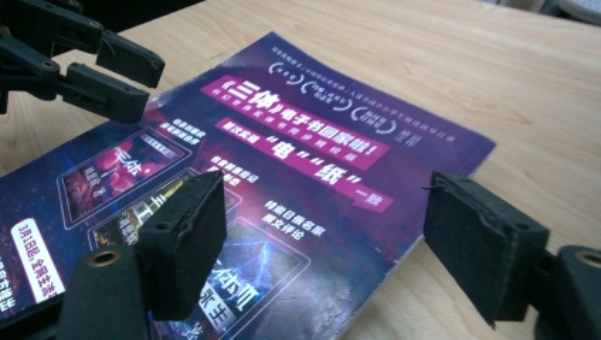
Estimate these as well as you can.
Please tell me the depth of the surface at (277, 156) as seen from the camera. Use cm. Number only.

16.8

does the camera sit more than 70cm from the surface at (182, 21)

no

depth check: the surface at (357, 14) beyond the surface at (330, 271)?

yes

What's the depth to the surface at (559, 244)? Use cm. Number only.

15.6

